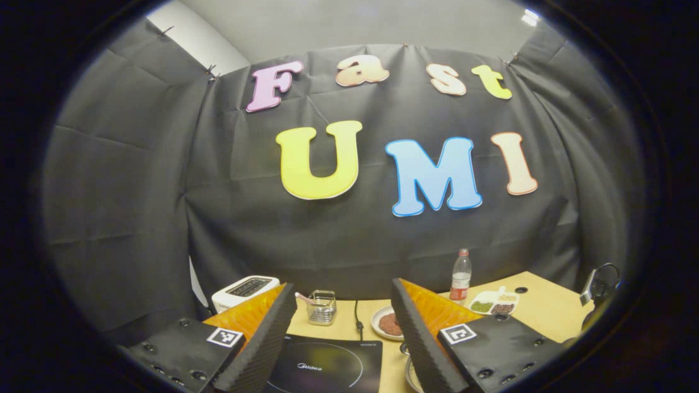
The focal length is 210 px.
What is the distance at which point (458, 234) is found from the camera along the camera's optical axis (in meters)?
0.68

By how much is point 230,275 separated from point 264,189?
1.586ft

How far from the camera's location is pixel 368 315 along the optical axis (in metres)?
0.58

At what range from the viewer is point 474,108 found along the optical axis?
0.71 metres

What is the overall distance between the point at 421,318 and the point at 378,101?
34.16 inches

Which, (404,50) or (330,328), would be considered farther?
(404,50)

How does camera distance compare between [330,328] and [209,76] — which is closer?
[330,328]

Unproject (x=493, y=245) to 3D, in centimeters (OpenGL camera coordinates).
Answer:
(58.9, -22.2, -64.7)

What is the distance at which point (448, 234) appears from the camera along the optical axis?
0.69 metres

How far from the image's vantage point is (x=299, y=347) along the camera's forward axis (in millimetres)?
335

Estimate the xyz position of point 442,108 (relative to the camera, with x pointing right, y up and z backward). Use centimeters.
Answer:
(40.9, 43.2, -73.1)

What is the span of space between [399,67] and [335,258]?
1.04 m

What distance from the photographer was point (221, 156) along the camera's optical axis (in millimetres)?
788

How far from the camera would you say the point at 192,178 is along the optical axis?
2.500 ft

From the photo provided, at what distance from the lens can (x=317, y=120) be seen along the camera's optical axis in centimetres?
77.9

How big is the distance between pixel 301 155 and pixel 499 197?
0.83 meters

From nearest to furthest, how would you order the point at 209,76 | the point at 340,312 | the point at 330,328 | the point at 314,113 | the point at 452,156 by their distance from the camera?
1. the point at 330,328
2. the point at 340,312
3. the point at 452,156
4. the point at 314,113
5. the point at 209,76
